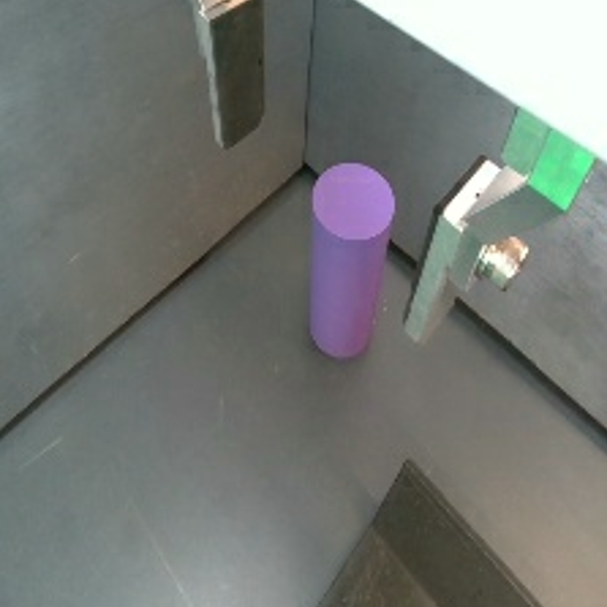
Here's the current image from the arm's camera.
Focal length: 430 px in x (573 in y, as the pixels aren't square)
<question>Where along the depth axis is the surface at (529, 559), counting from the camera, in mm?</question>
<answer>about 266 millimetres</answer>
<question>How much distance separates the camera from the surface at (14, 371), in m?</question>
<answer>about 0.290 metres</answer>
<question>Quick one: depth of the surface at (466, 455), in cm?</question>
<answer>about 29.4 centimetres</answer>
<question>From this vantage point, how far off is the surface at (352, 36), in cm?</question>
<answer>about 37.6 centimetres</answer>
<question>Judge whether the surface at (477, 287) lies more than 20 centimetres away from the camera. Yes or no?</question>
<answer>yes</answer>
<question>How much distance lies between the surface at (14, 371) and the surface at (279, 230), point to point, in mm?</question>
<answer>about 219 millimetres</answer>
